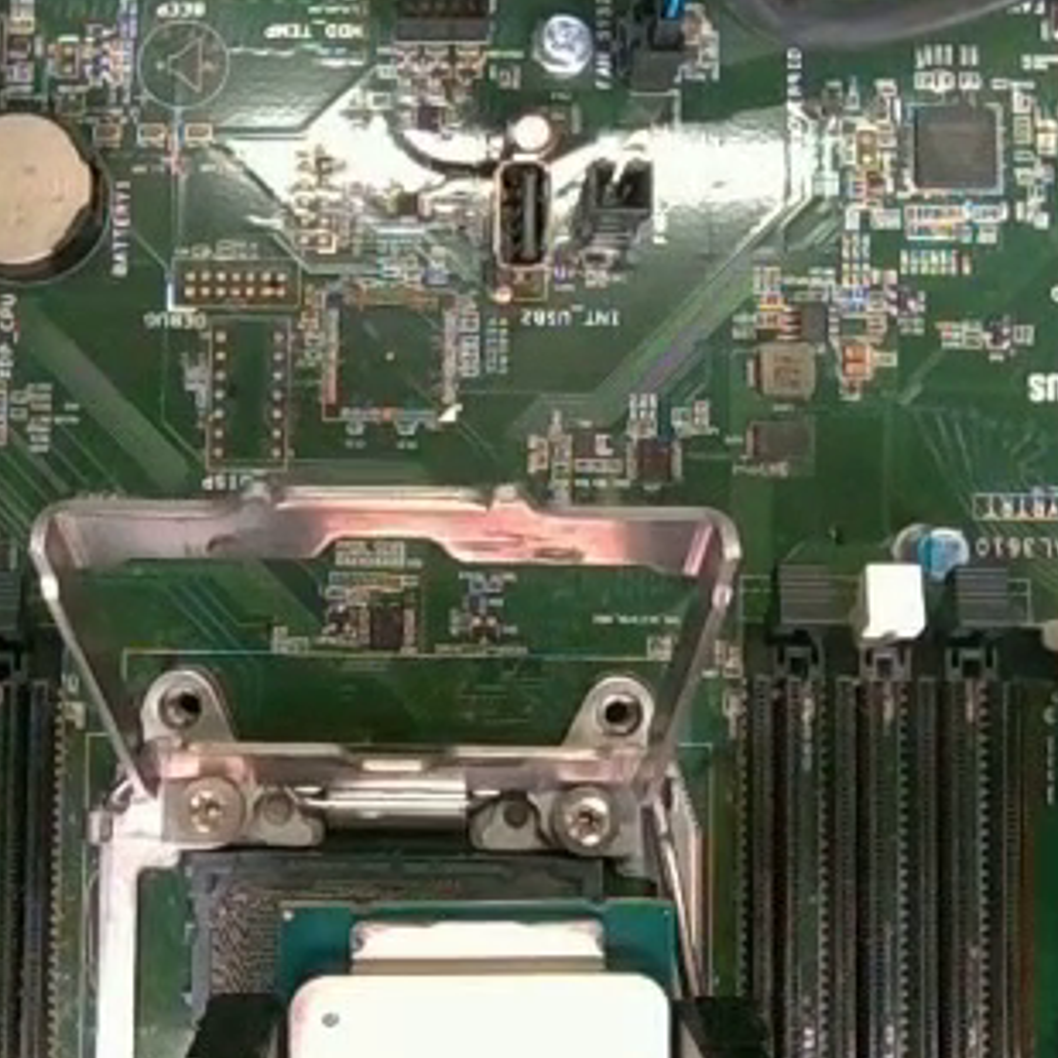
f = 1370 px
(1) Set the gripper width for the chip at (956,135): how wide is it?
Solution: 1 cm.
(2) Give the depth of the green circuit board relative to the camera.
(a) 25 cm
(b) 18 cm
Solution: (b)
